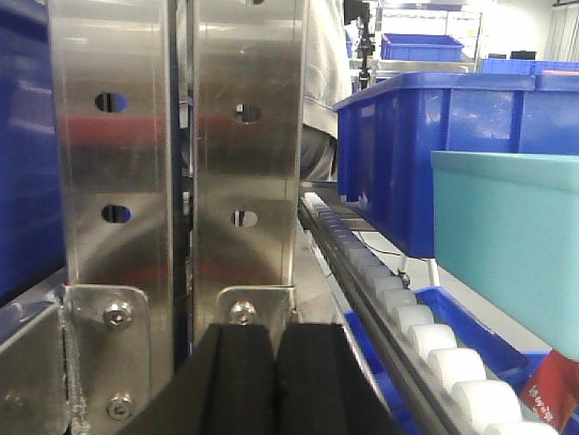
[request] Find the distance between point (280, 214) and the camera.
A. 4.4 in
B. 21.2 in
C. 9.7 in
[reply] C. 9.7 in
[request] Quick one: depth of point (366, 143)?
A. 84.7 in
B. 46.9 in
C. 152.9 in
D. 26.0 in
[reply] D. 26.0 in
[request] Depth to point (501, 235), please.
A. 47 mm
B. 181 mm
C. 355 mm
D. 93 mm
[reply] C. 355 mm
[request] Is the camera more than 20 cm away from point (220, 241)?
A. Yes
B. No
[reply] A. Yes
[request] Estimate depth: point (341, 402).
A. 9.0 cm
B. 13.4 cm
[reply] A. 9.0 cm
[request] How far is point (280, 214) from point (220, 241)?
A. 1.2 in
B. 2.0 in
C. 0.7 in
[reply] A. 1.2 in
